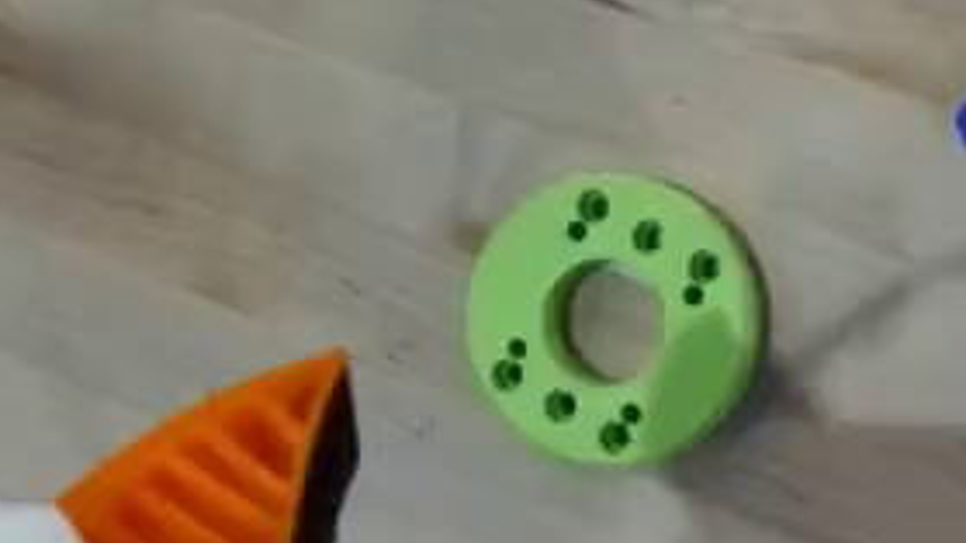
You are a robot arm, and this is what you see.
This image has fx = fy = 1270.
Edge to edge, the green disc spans 89 millimetres.
